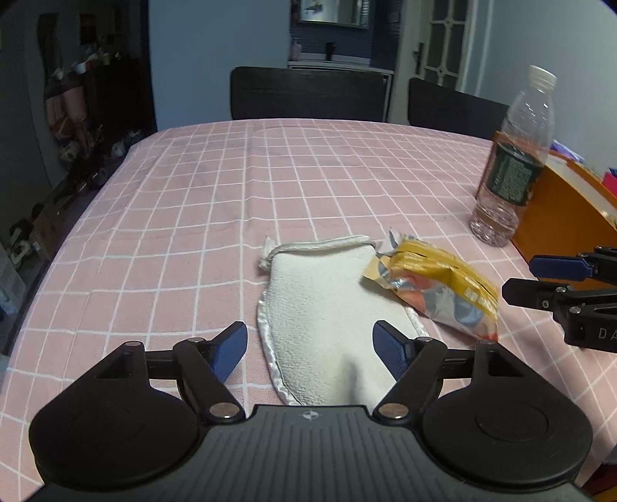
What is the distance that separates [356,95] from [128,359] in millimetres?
773

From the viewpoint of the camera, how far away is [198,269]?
0.821 feet

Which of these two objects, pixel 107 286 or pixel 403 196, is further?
pixel 403 196

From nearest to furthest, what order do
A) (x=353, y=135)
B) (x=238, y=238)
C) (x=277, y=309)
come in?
(x=277, y=309) → (x=238, y=238) → (x=353, y=135)

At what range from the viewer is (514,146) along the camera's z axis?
0.774ft

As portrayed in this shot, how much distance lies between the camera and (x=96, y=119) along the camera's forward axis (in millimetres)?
1935

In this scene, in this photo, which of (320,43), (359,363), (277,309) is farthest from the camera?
(320,43)

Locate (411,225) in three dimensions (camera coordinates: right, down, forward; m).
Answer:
(0.119, -0.038, 0.323)

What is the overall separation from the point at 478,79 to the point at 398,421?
5.035 feet

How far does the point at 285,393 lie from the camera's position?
167 millimetres

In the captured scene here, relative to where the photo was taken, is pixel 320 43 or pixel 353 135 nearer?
pixel 353 135

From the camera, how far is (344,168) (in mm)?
428

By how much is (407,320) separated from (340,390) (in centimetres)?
8.4

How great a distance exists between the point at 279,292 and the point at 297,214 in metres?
0.129

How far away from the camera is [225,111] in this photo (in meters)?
1.719

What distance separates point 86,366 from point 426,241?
0.351 metres

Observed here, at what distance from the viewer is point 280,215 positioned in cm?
32.1

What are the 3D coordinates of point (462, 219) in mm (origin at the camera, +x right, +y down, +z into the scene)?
(202, -51, 344)

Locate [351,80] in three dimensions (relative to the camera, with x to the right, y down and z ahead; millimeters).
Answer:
(109, -469, 655)

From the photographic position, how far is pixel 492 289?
0.205m

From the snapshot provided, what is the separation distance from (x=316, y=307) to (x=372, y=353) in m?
0.053

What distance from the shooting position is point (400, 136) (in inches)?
23.32

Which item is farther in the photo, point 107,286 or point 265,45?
point 265,45
